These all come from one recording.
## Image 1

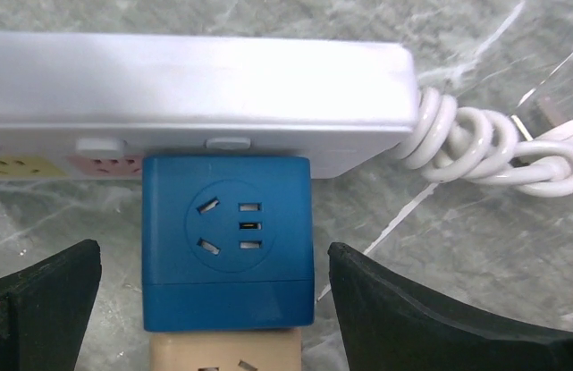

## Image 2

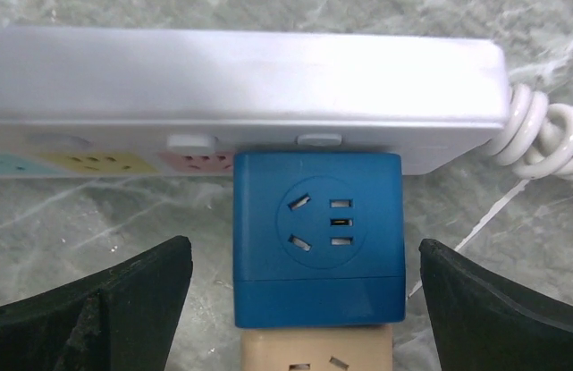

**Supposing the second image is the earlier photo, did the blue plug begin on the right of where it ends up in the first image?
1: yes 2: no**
1

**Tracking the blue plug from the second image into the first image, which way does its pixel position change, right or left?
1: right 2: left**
2

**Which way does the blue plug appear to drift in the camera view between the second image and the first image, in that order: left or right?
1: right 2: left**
2

